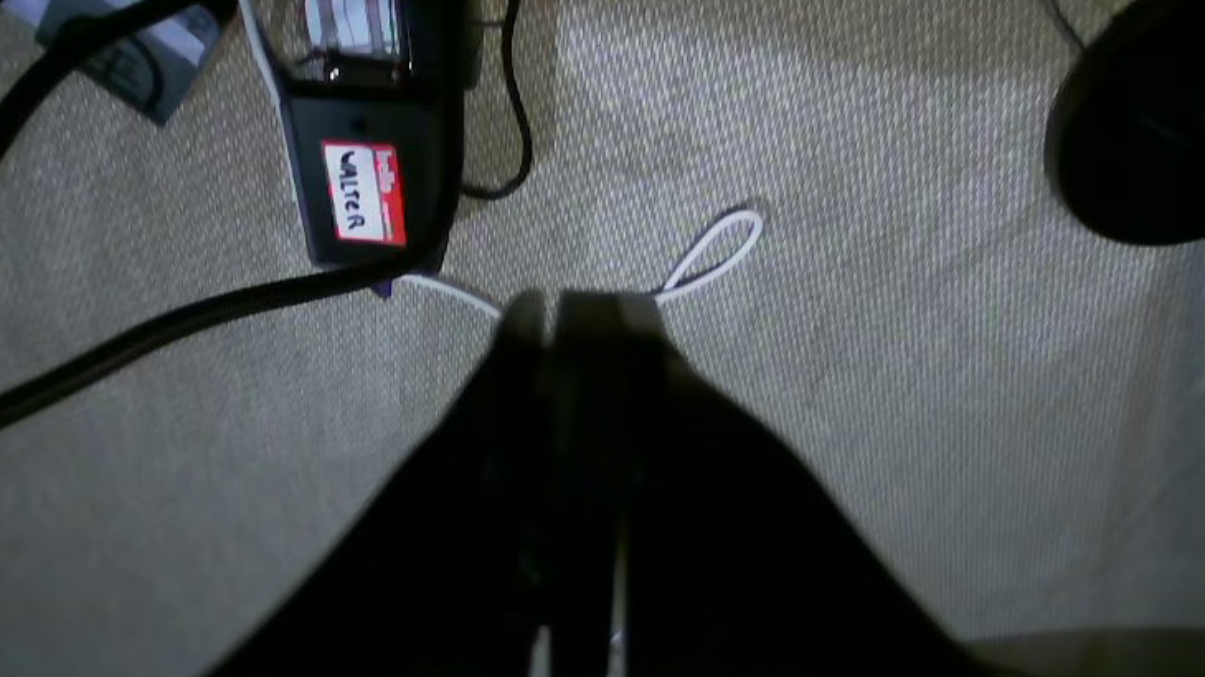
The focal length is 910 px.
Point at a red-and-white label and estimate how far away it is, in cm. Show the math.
Pixel: (365, 194)
Opposite edges: (361, 142), (366, 243)
Apparent span = sqrt((366 - 361)^2 + (243 - 142)^2) = 101 px
Physical span: about 5.9 cm
Depth = focal length * physical span / apparent span = 910 * 5.9 / 101 = 53.2 cm
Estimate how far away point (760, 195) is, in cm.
56.2
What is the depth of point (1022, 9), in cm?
48.1
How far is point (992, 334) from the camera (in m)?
0.634
